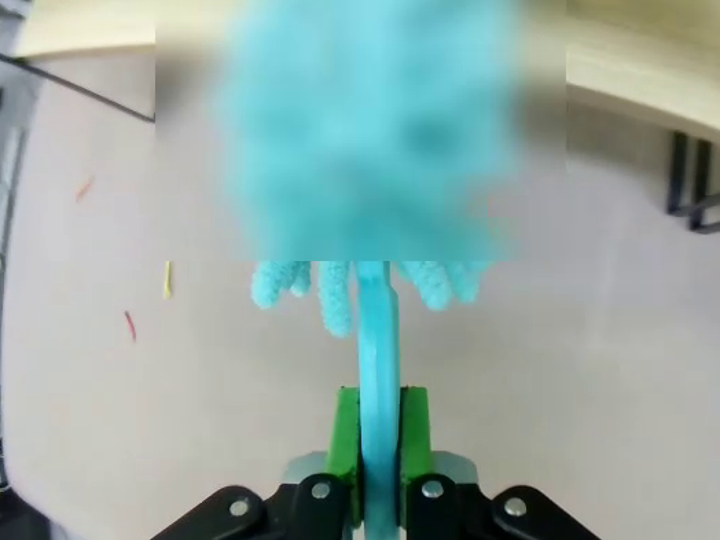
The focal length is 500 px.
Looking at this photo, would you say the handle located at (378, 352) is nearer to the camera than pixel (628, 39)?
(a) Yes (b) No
(a)
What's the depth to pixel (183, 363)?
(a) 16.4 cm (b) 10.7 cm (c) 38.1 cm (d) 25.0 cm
(c)
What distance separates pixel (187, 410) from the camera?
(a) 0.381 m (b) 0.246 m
(a)
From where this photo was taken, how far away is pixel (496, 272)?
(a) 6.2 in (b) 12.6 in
(b)
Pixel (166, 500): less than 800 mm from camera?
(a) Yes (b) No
(a)
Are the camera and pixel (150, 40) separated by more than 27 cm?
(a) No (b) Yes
(a)
